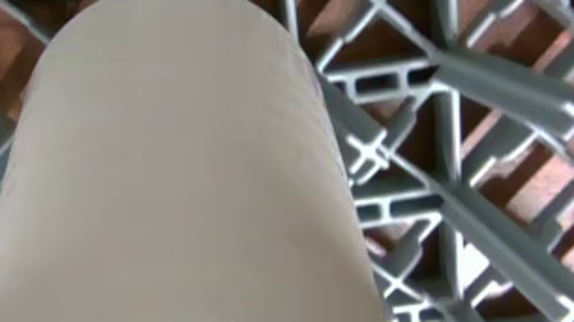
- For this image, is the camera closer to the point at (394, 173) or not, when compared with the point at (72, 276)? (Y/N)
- N.
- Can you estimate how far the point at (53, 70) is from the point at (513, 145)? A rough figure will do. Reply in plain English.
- Straight-line distance, the point at (513, 145) to the point at (53, 70): 18cm.
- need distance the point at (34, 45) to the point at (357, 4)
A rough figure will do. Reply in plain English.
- The 3D distance between the point at (34, 45) and the point at (357, 4) comes to 12cm.
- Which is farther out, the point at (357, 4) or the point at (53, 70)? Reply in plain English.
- Comparing how far the point at (357, 4) and the point at (53, 70) are from the camera, the farther is the point at (357, 4).
